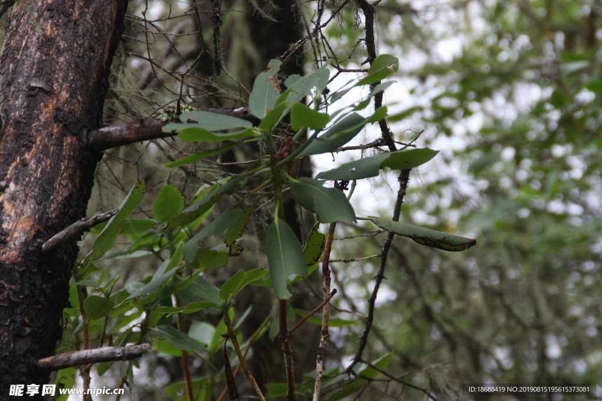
From the viewpoint of this photo, pixel (51, 118) is 67 cm away.
From the viewpoint of this photo, the dead branch @ (146, 130) is 66 cm away.
From the viewpoint of this photo, the twig @ (381, 270) is 77 cm away.
From the viewpoint of this photo, the green leaf @ (378, 164) is 55 cm away.
From the viewpoint of this photo, the thin stick @ (92, 357) is 57 cm away.
From the viewpoint of this photo, pixel (17, 99) is 67 cm away.
In the real scene, the thin stick @ (92, 357) and the twig @ (381, 270) are separated by 38 cm, point to point.
Between the dead branch @ (146, 130) and the green leaf @ (378, 164), the distance is 28 cm.
